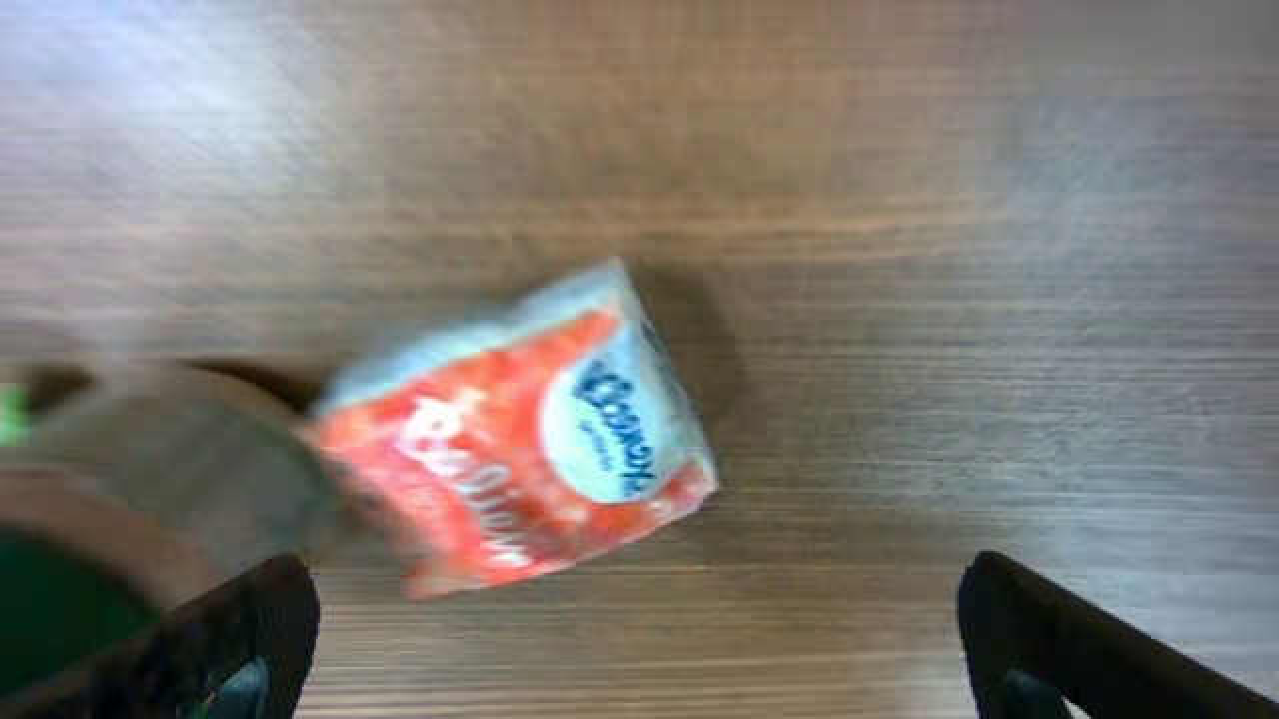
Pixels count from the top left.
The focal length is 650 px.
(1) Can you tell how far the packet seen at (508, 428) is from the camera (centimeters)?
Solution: 12.4 cm
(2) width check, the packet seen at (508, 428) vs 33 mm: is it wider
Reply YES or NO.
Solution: YES
